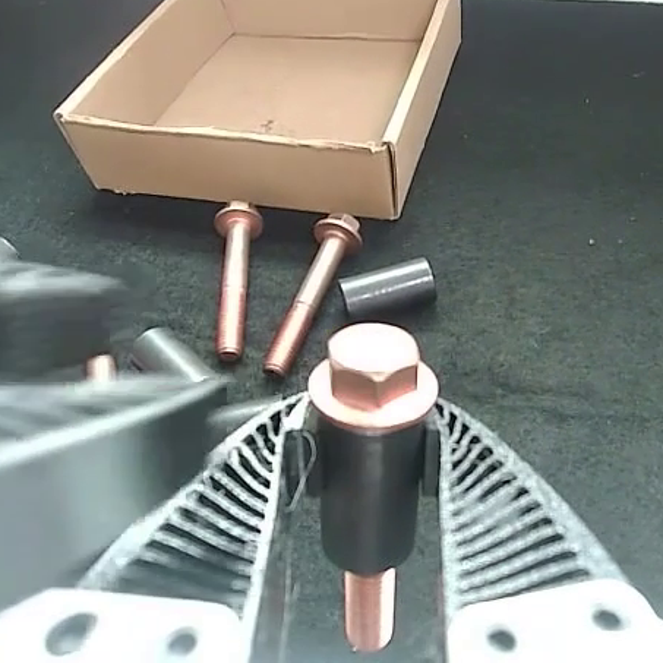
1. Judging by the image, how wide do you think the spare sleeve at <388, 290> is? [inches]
0.8 inches
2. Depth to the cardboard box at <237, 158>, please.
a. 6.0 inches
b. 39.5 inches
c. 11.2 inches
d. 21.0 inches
c.
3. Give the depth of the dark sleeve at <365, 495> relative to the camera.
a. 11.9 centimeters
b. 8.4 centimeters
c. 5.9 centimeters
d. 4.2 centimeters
a.
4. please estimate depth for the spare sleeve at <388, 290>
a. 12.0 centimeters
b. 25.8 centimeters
b.
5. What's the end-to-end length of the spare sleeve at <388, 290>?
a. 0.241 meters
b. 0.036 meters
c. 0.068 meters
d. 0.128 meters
b.
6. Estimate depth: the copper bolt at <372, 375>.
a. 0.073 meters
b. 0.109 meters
b.
